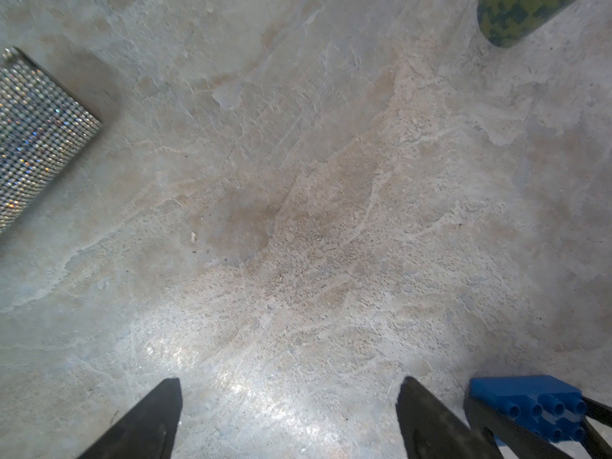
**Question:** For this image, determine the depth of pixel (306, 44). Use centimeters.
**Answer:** 15.7cm

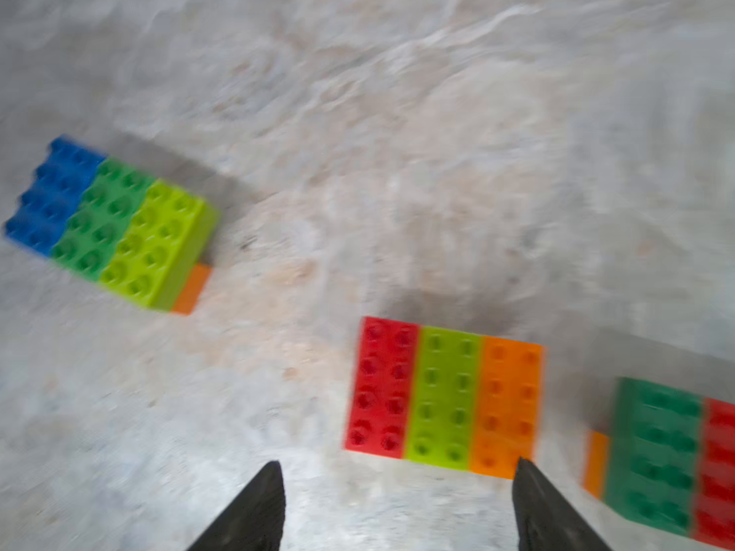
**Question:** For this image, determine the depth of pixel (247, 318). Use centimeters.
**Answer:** 22.8cm

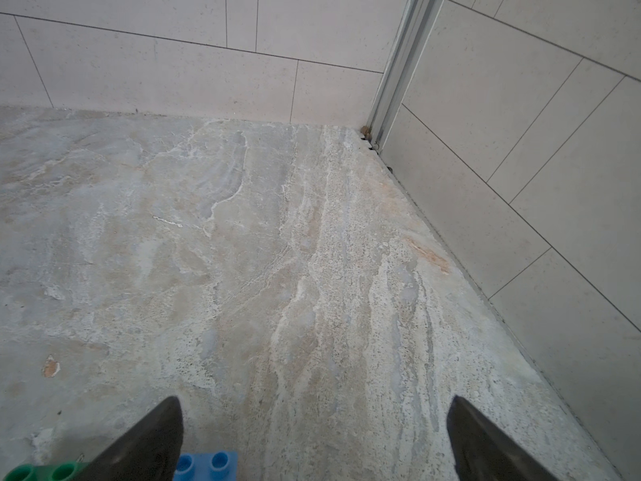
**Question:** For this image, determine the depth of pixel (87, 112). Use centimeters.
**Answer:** 33.2cm

